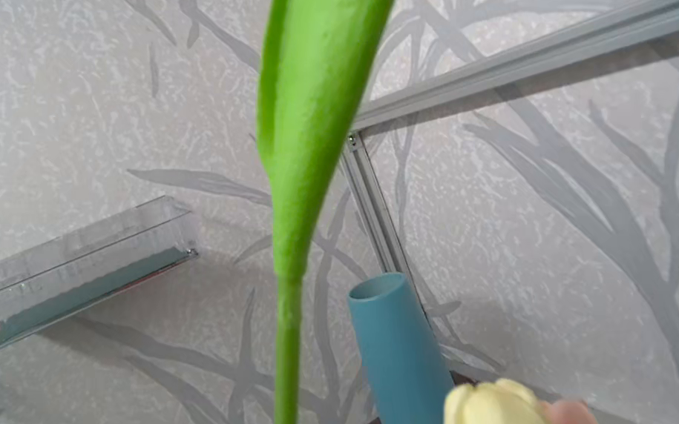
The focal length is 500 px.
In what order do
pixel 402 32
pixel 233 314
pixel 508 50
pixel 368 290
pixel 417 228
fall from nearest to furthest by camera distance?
pixel 508 50, pixel 368 290, pixel 402 32, pixel 233 314, pixel 417 228

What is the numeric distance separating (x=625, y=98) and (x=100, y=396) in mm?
679

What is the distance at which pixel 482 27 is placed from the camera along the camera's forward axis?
1.830 feet

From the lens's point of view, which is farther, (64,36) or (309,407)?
(309,407)

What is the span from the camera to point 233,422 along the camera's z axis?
0.735 metres

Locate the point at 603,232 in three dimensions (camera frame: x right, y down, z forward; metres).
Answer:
(0.266, 0.017, 0.552)

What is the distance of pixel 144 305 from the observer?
0.673 m

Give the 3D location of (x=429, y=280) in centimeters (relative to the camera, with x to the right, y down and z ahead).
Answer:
(13.5, 9.8, 82.4)

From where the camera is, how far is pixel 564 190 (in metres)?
0.567

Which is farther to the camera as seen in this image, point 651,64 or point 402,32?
point 402,32

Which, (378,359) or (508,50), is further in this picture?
(378,359)

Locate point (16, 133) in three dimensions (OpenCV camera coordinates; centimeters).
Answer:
(-41.6, -9.3, 59.1)

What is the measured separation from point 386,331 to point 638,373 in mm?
271

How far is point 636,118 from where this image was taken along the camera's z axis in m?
0.480

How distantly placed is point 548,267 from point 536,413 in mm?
527

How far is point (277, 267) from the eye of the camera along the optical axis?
3.27 inches

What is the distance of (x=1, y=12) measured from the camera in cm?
57.9

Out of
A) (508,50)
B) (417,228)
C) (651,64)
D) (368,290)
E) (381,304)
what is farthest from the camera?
(417,228)

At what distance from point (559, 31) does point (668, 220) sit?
0.191m

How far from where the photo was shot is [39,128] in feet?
1.980

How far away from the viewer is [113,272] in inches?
24.04

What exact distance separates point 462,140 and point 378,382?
0.291 m

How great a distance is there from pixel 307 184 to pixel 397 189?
72.3cm
